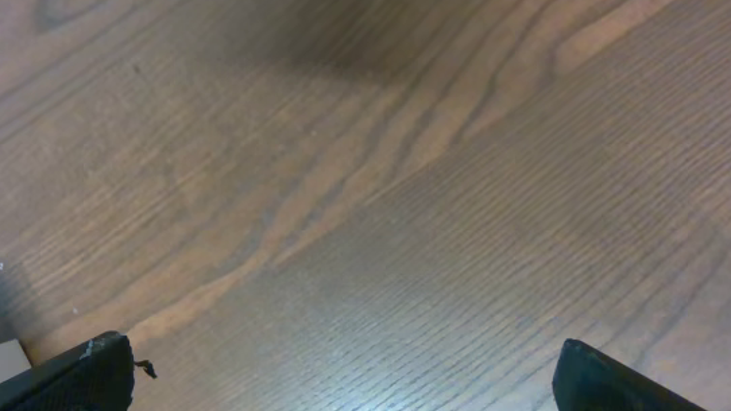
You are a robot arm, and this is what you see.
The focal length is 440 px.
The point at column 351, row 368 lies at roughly 0.287 metres from the camera.
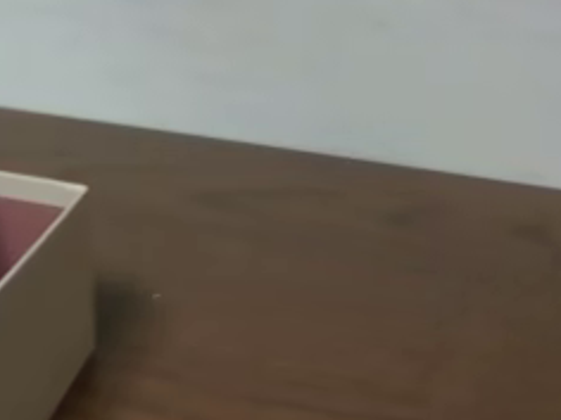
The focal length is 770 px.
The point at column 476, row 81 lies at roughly 0.569 metres from the camera.
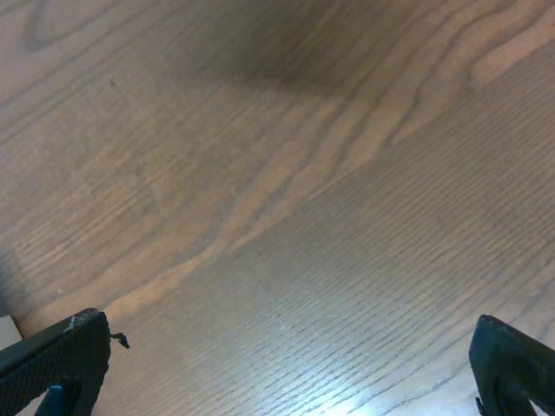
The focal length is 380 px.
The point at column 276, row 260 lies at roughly 0.293 metres from the camera.
